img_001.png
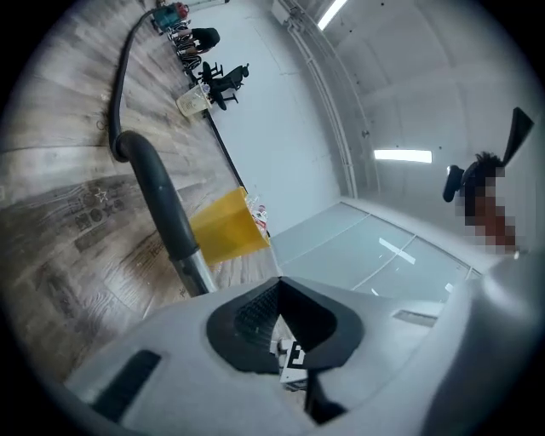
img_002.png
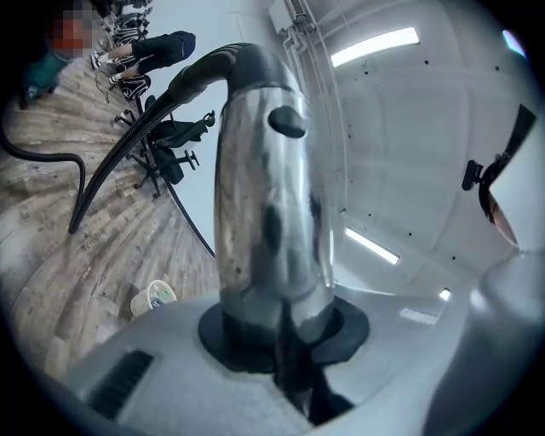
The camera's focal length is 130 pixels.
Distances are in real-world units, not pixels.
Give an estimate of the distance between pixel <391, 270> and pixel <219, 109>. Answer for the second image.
5.05m.
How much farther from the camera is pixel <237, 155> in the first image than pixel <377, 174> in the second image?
0.55m.
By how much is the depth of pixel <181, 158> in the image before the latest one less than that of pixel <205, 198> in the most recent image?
1.60m.
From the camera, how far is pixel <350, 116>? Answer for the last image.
2.06m.
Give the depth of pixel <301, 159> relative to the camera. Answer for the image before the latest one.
3.08m.
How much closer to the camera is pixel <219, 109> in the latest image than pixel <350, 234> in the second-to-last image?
0.63m.
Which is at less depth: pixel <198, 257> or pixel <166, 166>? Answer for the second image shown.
Pixel <166, 166>.
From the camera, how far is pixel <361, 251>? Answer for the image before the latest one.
1.86m.
